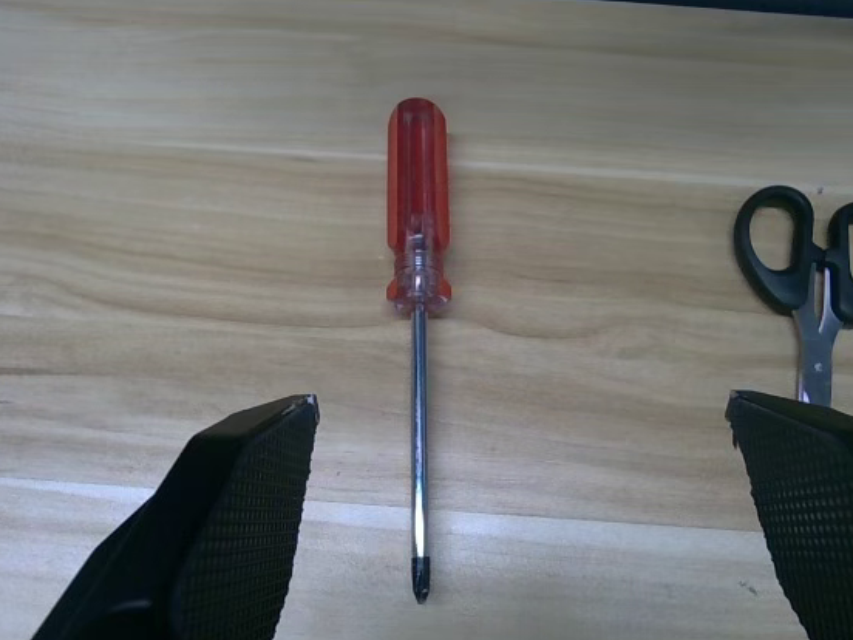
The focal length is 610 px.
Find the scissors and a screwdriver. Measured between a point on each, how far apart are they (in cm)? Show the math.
Scissors: pixel (850, 303), depth ≈ 23.3 cm
Screwdriver: pixel (418, 125), depth ≈ 25.2 cm
Offset across the image ≈ 18.5 cm
Depth offset = 25.2 − 23.3 = 1.9 cm
Straight-line distance = √(offset across the image² + depth offset²) = √(18.5² + 1.9²) = 18.6 cm
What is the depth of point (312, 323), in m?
0.229
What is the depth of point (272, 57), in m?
0.272
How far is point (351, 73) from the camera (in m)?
0.269
